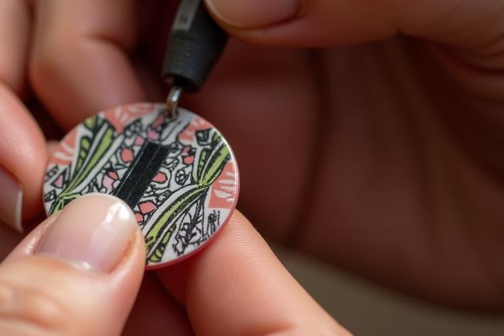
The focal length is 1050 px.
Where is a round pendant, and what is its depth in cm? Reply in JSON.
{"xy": [150, 174], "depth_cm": 15.8}
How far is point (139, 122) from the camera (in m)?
0.167
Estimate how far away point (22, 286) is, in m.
0.123
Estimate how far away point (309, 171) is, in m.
0.212
